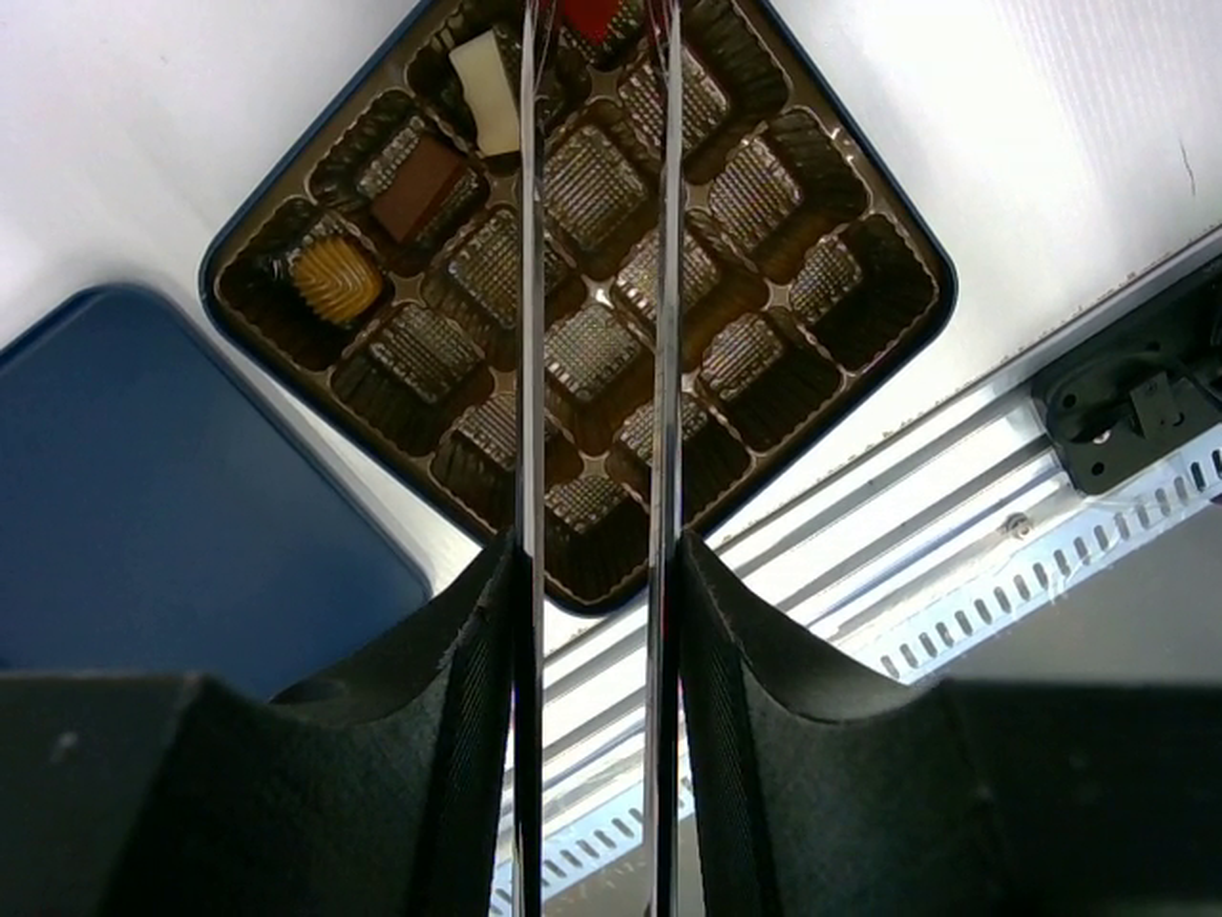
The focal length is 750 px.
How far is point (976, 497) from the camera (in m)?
0.350
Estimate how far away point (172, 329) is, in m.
0.275
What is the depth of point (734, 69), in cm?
24.5
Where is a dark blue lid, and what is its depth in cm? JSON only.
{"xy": [176, 535], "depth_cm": 30.8}
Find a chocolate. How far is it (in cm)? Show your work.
Location: (430, 170)
Opposite edges: (386, 232), (449, 148)
Size in the image = sqrt((449 - 386)**2 + (232 - 148)**2) = 105 px
Physical size ~ 3.5 cm
Distance from the camera = focal length * physical size / size in the image = 750 * 3.5 / 105 = 25.0 cm
